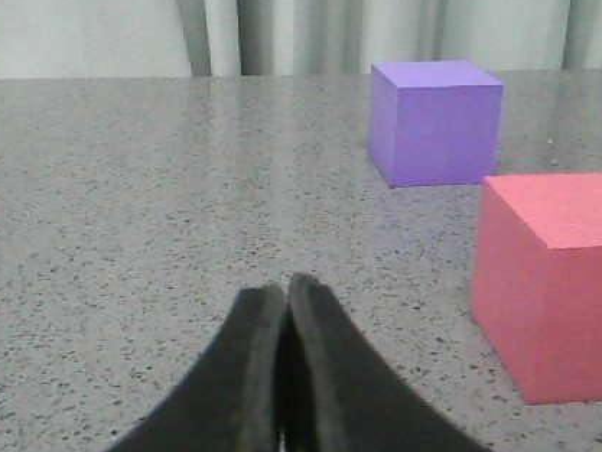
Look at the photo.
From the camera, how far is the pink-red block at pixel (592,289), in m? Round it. about 0.23 meters
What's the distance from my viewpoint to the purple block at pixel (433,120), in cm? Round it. about 39 centimeters
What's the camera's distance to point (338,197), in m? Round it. about 0.40 meters
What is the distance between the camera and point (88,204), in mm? about 385 millimeters
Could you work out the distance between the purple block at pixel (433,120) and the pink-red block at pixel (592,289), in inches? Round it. about 7 inches
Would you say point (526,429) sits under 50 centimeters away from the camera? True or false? true
